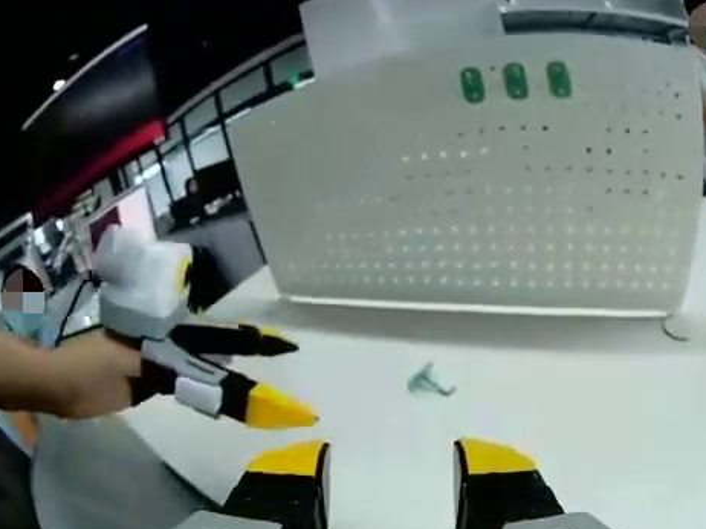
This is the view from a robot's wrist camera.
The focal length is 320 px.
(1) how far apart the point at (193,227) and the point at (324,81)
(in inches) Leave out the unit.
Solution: 101.6
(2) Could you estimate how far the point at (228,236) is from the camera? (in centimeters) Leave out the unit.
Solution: 246.6
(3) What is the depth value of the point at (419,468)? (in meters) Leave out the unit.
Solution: 0.248
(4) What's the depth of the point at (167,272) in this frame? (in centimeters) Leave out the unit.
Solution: 20.0
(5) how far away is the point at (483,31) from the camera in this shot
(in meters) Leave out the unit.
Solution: 2.018
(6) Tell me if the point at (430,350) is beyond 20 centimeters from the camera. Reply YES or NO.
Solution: YES.
